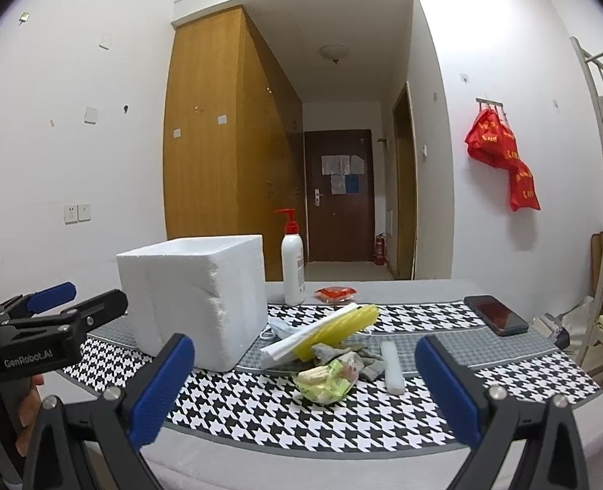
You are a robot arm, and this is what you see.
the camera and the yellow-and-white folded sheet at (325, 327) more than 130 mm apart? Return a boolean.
True
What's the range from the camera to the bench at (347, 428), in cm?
About 20.9 cm from the camera.
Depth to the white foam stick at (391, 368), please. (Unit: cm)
Looks like 28.7 cm.
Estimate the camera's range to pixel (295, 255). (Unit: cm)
Around 52.7 cm.
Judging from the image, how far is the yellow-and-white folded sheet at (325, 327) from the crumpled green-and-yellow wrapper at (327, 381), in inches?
Straight line: 2.5 in.
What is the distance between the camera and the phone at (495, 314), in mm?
Approximately 381 mm.
